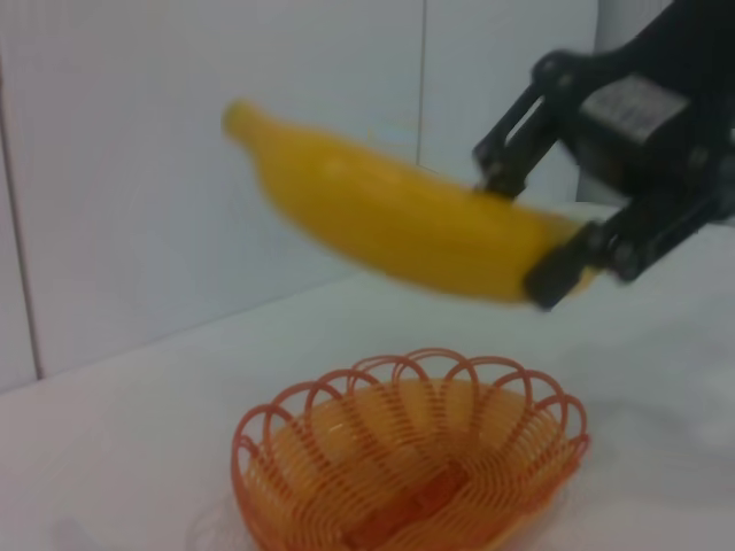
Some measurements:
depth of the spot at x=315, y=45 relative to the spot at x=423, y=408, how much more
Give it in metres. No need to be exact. 0.18
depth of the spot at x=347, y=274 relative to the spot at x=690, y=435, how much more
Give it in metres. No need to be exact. 0.25
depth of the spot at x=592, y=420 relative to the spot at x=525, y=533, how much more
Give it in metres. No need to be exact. 0.09
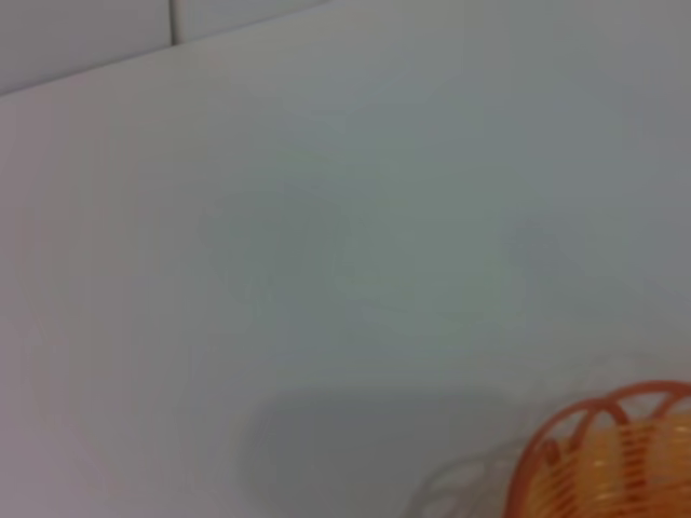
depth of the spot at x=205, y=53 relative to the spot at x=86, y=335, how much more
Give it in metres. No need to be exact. 0.13
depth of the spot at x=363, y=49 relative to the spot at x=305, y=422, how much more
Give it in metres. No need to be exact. 0.16
